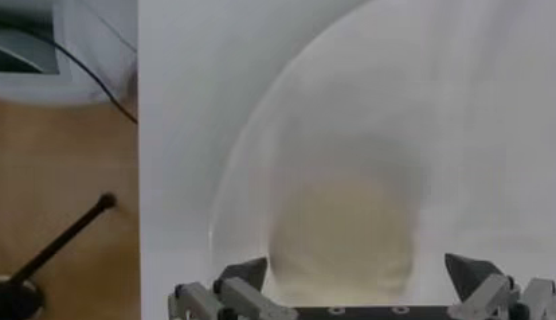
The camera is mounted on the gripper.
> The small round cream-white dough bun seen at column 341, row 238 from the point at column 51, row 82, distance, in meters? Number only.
0.734
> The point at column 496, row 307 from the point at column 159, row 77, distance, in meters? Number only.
0.204
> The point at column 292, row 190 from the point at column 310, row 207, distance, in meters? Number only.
0.014
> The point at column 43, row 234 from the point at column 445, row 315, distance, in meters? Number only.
1.106
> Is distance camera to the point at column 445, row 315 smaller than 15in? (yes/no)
Yes.
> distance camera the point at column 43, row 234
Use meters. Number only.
1.082
